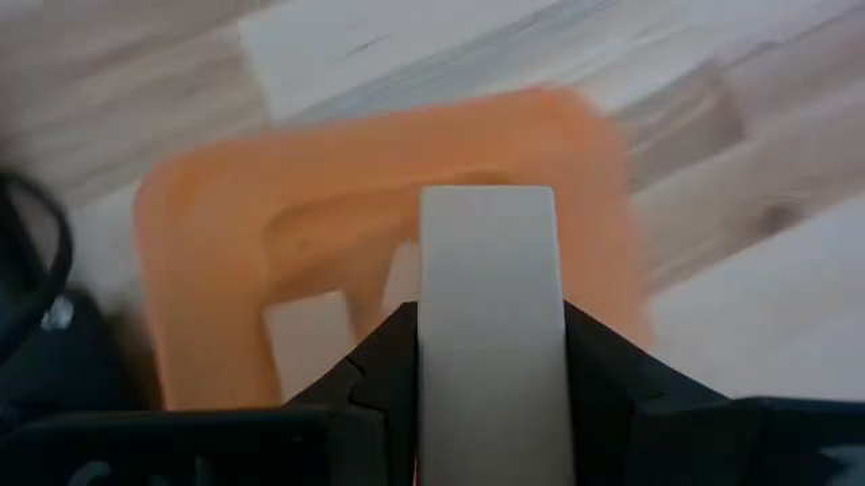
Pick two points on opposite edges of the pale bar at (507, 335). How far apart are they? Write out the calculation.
True span ≈ 2.9 cm
Opposite edges: (418, 335), (564, 335)
Apparent span = 564 - 418 = 146 px
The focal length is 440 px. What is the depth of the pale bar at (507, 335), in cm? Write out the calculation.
Distance = focal length · true span / apparent span = 440 · 2.9 / 146 = 8.7 cm
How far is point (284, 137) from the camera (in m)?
0.178
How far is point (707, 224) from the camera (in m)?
0.193
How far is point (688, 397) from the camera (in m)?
0.061
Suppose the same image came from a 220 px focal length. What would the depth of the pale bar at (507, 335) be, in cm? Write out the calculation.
Distance = focal length · true span / apparent span = 220 · 2.9 / 146 = 4.4 cm
